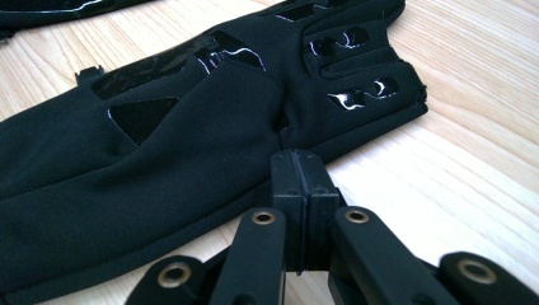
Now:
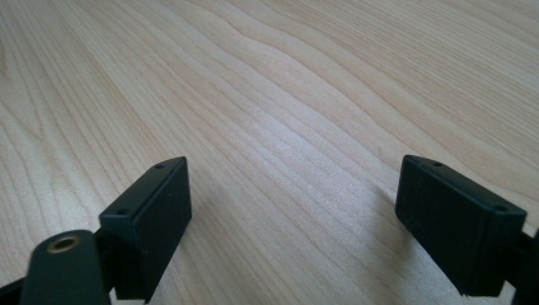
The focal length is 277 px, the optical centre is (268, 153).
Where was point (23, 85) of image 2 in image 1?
[56, 42]
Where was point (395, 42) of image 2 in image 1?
out of view
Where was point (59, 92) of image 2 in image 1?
[85, 46]
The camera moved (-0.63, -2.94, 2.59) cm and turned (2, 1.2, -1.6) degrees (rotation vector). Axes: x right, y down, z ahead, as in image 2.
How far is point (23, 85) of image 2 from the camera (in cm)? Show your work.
In image 1: (56, 42)
Lens distortion: small
Corrected for the turn = (56, 42) rotated by (-2, -1.2, 1.6) degrees = (53, 45)
Shift in y = 45 - 85 = -40 px
Pixels from centre = 45 - 153 = -108 px
Depth = (focal length * move down - pixels from centre * move ahead) / shift = (277 * (-2.94) - (-108) * 2.59) / (-40) = (-814.38 - (-279.72)) / (-40) = -534.66 / (-40) = 13.4 cm
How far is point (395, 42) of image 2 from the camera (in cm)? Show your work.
In image 1: out of view, so can't triangulate
Depth by eye: about 14.9 cm
